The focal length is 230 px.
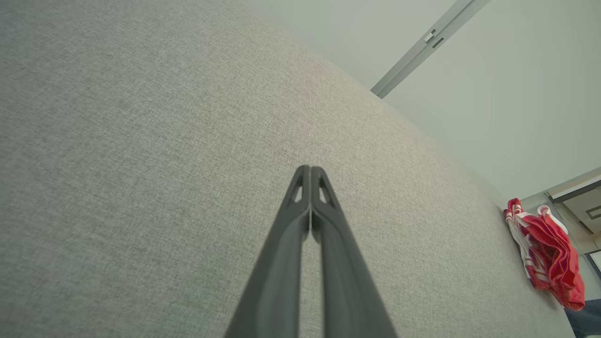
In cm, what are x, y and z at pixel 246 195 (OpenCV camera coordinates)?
(-4.2, 2.6, 17.7)

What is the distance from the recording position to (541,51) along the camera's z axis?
0.594 m

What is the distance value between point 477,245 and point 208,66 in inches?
16.59

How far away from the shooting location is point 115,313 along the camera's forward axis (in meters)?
0.114

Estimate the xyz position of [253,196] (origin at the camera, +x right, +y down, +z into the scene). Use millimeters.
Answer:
(-36, 28, 179)

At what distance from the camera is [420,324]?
0.681ft

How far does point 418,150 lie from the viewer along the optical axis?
38.9cm

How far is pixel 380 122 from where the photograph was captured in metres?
0.366

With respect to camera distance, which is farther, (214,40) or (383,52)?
(383,52)

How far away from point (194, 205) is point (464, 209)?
39.7cm

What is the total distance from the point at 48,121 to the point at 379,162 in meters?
0.305

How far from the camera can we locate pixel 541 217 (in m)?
0.390

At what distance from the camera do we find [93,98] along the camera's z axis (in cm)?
15.2

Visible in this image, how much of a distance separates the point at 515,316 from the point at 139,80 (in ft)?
1.715

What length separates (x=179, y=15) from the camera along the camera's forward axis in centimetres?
24.4

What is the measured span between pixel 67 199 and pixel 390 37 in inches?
29.30

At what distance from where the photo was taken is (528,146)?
31.52 inches

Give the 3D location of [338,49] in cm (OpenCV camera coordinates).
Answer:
(11.3, -33.4, 67.6)

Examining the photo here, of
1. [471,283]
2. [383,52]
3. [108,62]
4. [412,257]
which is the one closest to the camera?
[108,62]

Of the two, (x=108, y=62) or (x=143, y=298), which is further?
(x=108, y=62)

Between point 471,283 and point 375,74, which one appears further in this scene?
point 375,74

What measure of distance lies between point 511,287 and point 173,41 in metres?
0.547

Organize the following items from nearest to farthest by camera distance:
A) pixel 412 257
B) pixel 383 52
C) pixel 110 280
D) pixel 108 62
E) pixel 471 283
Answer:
pixel 110 280 → pixel 108 62 → pixel 412 257 → pixel 471 283 → pixel 383 52
